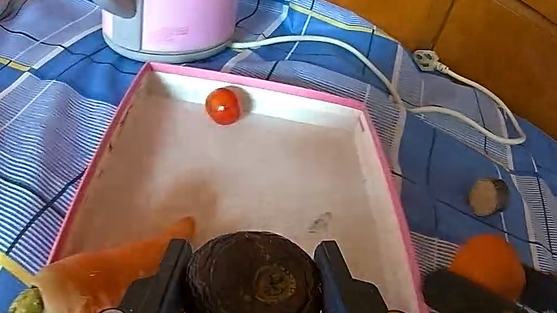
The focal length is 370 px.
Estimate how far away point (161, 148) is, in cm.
25.4
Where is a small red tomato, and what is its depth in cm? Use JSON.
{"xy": [223, 106], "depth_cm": 27.3}
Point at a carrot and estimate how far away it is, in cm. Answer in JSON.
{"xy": [100, 283], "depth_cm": 13.5}
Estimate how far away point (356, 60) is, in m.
0.44
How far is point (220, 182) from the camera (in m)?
0.24
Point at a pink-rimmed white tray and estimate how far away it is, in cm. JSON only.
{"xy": [368, 131], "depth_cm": 27.7}
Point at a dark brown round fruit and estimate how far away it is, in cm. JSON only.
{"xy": [255, 295], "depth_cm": 9.5}
